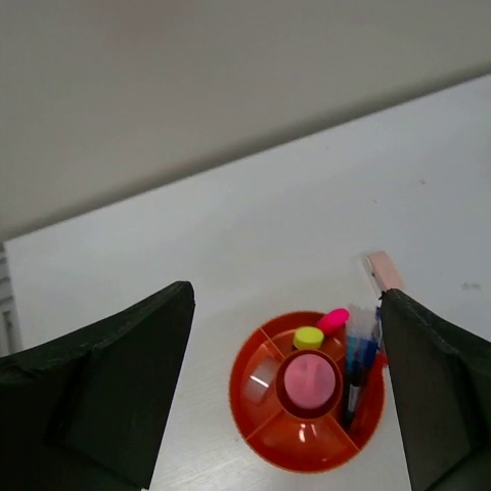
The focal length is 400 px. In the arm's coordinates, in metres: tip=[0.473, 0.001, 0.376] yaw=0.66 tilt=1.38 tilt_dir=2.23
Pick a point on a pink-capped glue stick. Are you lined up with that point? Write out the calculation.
Pink-capped glue stick: pixel (336, 317)
Going straight down, the gripper lands at: (292, 386)
Error right in the image: about 0.039 m
Error up in the image: about 0.065 m
Image right, in the arm's axes = (cos(yaw), sin(yaw)) = (cos(0.66), sin(0.66)) = (0.790, 0.613)
Image up, in the arm's axes = (-sin(yaw), cos(yaw)) = (-0.613, 0.790)
Move = error right * image right + error up * image up = 0.039 * (0.790, 0.613) + 0.065 * (-0.613, 0.790) = (-0.009, 0.075) m
Target = tip + move = (0.473, 0.001) + (-0.009, 0.075) = (0.464, 0.076) m
Length of the move = sqrt((-0.009)^2 + 0.075^2) = 0.076 m
Lined up (within 0.02 m)? 0.076 >= 0.02, so no
